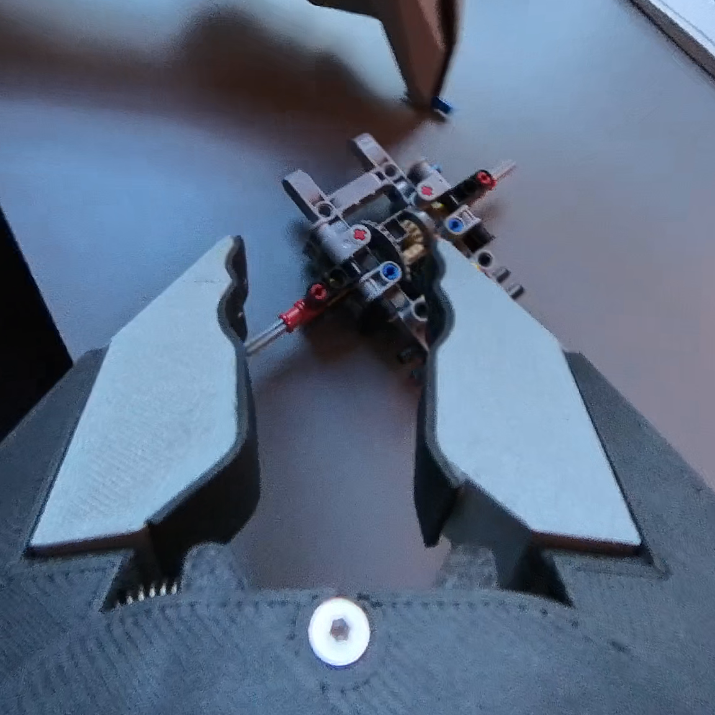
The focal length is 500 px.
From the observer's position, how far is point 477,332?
9.8cm

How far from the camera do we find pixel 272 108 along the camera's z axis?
7.85 inches

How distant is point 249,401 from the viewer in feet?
0.276

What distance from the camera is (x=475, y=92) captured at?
0.725ft

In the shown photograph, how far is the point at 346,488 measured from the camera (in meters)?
0.169

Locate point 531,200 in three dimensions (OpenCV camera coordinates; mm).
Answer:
(75, -70, 211)

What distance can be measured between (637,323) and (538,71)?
0.429 ft

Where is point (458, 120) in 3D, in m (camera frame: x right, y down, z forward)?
(0.046, -0.109, 0.215)

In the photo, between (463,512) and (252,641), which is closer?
(252,641)

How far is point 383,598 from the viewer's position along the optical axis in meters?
0.058

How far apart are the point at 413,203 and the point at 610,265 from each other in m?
0.092

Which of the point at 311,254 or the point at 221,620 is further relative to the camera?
the point at 311,254

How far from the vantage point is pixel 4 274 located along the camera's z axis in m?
0.249

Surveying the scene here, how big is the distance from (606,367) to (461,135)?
114 millimetres

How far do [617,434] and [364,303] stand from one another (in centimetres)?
10.0

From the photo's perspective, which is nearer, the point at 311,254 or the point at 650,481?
the point at 650,481

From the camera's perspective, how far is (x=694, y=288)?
213 mm
